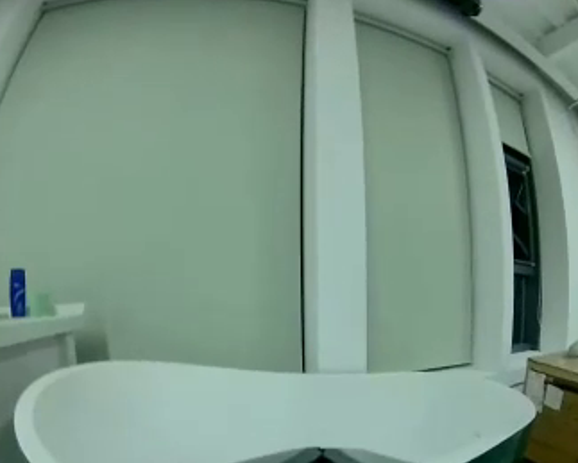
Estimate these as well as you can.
camera-to-point at (131,138) distance:
4 feet
estimated depth of the point at (281,143):
4 feet
the point at (289,353) distance from viewpoint:
3 feet
closer to viewer the point at (494,97) vs the point at (505,363):
The point at (505,363)
distant one of the point at (562,220), the point at (523,120):
The point at (523,120)
the point at (505,363) to the point at (494,97) dist:
6 feet
the point at (523,120) to the point at (289,353) dist:
8 feet
